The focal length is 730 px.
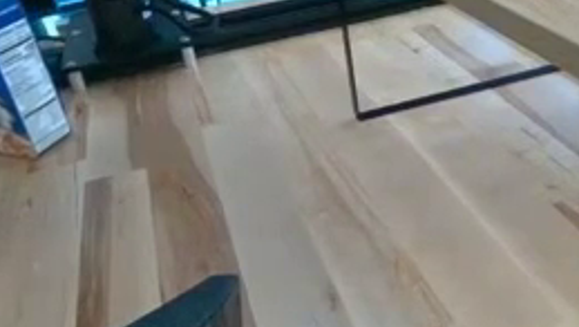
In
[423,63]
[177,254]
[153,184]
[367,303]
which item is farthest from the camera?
[423,63]

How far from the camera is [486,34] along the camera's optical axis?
0.670 metres

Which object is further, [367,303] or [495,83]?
[495,83]

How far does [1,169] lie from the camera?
1.911 ft

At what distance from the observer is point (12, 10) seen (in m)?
0.556

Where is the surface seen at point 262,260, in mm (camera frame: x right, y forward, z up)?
(-14, 408, -54)

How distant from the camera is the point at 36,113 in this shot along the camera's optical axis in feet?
1.915

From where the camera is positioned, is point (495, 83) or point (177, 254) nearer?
point (177, 254)

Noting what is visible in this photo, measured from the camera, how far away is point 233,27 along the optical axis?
758 mm

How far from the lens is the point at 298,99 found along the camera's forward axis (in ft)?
1.978

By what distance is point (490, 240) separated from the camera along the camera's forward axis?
38.5 centimetres

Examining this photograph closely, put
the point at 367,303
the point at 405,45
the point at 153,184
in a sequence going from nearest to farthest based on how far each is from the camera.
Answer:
1. the point at 367,303
2. the point at 153,184
3. the point at 405,45

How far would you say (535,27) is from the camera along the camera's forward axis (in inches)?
9.70

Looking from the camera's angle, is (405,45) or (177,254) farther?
(405,45)

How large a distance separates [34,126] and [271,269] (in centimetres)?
27.5

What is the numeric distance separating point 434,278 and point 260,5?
1.661 ft

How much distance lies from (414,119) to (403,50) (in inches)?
5.81

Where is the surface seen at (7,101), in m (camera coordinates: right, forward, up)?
(-0.210, 0.571, 0.046)

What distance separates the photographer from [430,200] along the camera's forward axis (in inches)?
17.06

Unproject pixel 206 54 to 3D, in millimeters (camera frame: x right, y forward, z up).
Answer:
(-81, 748, 109)

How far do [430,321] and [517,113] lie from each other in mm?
230

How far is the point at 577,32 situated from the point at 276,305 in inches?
8.19

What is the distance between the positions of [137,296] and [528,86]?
1.105ft
